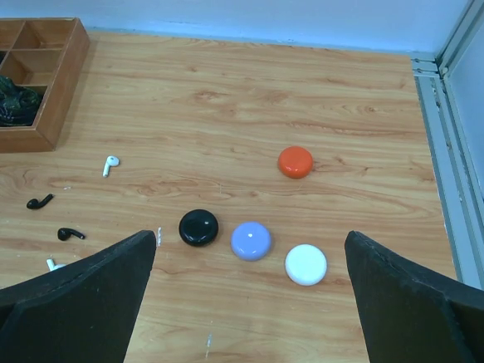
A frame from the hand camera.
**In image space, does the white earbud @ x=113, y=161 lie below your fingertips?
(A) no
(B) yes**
A

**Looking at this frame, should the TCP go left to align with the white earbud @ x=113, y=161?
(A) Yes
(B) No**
A

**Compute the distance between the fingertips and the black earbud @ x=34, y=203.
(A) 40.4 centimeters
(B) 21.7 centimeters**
A

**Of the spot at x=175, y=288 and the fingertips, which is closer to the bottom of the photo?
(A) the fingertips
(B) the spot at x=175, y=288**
B

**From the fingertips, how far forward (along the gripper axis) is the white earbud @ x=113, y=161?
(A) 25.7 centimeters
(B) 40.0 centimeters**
A

